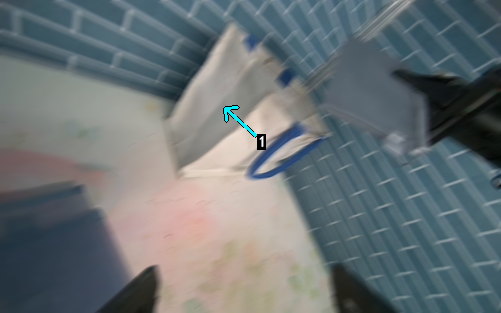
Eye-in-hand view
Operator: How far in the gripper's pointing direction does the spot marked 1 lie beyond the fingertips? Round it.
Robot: About 26 centimetres.
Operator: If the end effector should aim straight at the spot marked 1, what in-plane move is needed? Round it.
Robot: Left by 3 centimetres, up by 3 centimetres.
